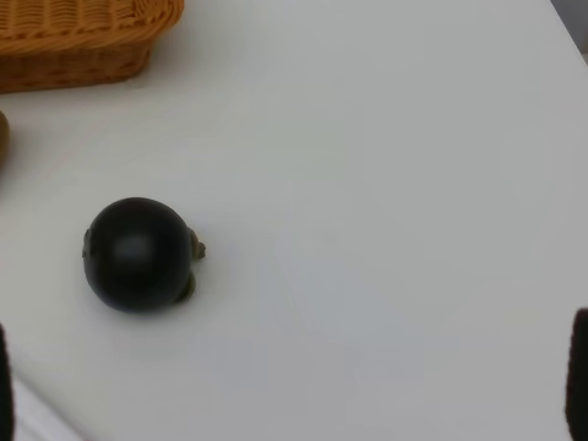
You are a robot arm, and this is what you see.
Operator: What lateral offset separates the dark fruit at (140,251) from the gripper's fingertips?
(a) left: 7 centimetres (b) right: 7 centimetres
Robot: a
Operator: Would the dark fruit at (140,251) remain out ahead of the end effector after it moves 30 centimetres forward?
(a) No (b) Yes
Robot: a
